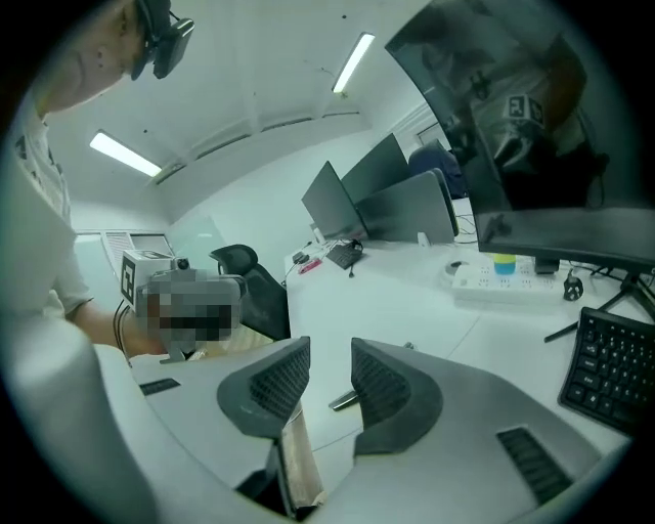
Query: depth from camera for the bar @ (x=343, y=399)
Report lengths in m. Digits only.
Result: 0.209
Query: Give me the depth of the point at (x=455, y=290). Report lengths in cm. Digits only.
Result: 26.3
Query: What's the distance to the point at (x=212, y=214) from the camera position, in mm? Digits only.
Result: 2439
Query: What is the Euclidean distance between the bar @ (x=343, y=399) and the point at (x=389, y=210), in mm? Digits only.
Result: 650
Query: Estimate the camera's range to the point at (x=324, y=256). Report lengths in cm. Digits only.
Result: 114.9
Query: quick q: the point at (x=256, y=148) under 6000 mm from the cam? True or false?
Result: true
